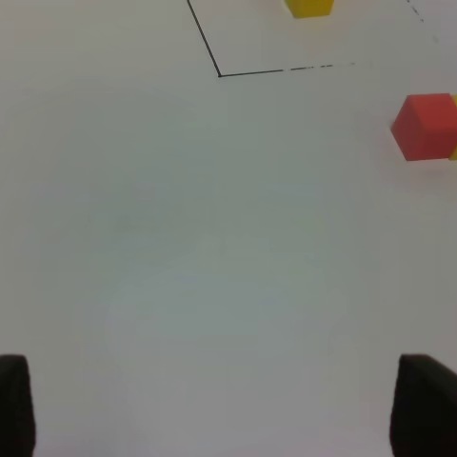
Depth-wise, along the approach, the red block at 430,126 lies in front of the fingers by 35 centimetres.
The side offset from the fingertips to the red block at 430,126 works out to 18 centimetres to the right.
